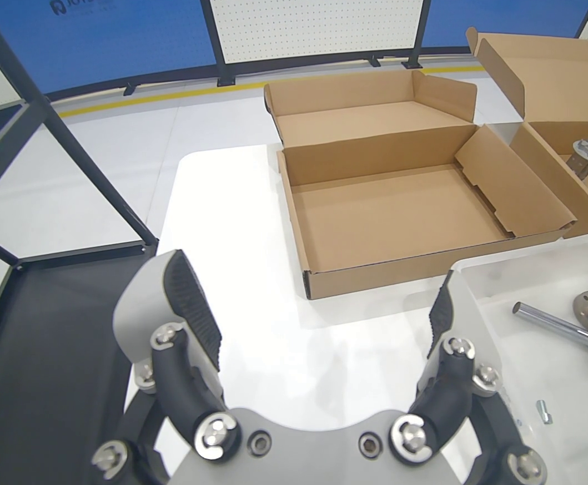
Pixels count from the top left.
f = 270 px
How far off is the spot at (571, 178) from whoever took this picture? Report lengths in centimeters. About 30.8 centimeters.
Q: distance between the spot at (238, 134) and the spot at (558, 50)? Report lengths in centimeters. About 135.1 centimeters.
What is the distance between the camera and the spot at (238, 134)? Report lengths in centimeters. About 151.0 centimeters.
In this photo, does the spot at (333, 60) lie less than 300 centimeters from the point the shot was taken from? Yes.
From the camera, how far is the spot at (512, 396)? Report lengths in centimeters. About 23.7 centimeters.
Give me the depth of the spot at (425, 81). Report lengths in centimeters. About 48.8 centimeters.
